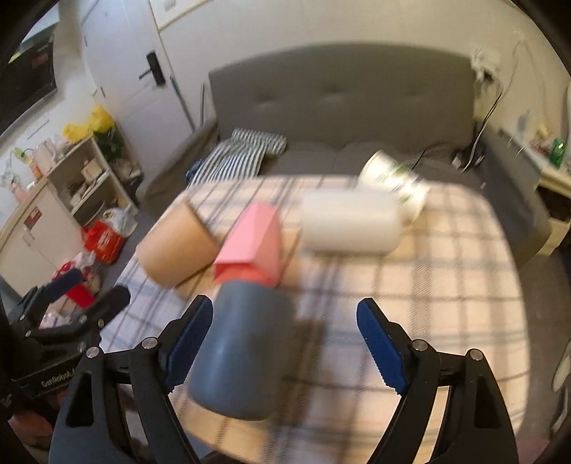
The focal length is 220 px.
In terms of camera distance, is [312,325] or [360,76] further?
[360,76]

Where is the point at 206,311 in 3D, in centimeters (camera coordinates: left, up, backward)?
(3.9, -3.6, -10.1)

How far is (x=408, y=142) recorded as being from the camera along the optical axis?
0.709 metres

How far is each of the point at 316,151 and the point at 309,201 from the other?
0.720 m

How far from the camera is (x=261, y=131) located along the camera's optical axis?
918mm

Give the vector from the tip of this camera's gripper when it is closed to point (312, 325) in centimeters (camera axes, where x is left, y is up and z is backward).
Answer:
(-2.5, -4.5, -6.7)

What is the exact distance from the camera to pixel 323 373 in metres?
0.163

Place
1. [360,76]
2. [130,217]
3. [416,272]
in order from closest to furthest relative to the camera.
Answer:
[416,272] < [360,76] < [130,217]

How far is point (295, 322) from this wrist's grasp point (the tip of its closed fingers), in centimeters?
8.5

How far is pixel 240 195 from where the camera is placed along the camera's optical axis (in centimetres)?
37.0

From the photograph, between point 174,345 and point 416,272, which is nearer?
point 174,345

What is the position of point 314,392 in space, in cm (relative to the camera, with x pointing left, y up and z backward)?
(-2.5, -12.9, -15.3)

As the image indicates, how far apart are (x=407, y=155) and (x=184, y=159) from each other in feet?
3.055

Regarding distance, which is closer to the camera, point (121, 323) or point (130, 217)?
point (121, 323)

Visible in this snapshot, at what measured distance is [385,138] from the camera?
742mm

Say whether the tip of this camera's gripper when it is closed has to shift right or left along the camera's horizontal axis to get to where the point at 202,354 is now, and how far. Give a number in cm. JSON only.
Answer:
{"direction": "left", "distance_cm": 5.8}

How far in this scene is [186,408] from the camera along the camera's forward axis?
6.04 inches

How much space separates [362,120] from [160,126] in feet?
4.325

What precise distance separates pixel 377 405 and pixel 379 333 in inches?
4.45

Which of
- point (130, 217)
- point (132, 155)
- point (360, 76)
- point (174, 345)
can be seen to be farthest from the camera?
point (132, 155)

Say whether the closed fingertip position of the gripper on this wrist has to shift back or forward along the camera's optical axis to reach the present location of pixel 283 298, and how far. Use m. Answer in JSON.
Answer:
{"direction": "forward", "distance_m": 0.034}

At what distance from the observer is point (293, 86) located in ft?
2.380

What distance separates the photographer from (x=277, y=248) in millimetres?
225

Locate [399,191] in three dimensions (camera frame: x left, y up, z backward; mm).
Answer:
(-132, 56, -224)

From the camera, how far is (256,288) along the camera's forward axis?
0.157m

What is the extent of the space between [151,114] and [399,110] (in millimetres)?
1515

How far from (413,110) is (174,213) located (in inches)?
33.50
